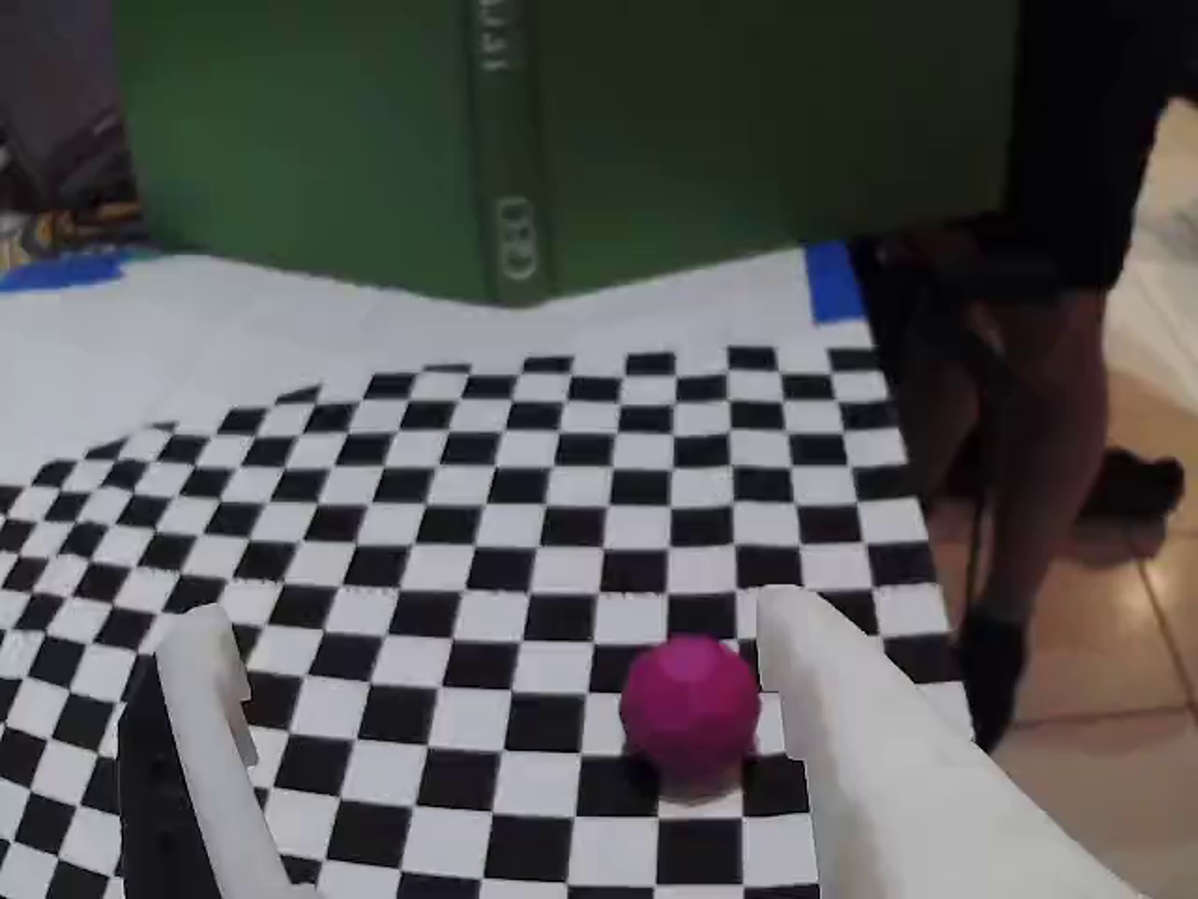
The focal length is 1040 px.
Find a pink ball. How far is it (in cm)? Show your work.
Location: (693, 701)
Opposite edges: (620, 709), (759, 709)
Size in the image = 759 - 620 = 139 px
Physical size ≈ 3.2 cm
Depth = focal length · physical size / size in the image = 1040 · 3.2 / 139 = 23.9 cm
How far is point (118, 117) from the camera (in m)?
0.704
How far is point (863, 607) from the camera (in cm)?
28.9
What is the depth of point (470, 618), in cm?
29.0
